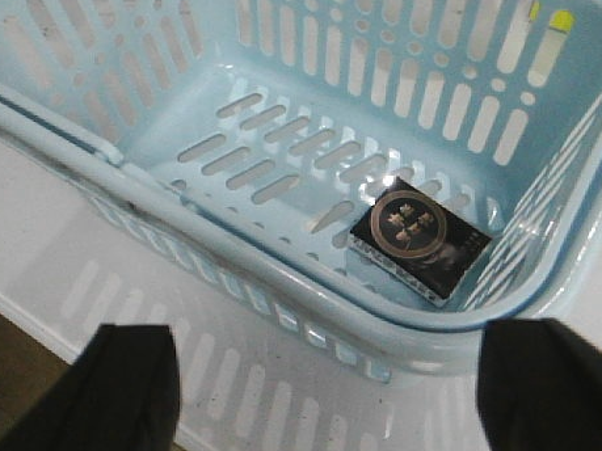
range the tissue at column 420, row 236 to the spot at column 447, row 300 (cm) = 4
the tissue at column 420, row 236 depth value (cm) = 40
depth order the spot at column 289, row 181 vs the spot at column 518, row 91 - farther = spot at column 289, row 181
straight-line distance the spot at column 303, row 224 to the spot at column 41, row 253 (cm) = 18
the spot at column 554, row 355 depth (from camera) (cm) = 10
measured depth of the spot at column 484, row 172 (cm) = 44
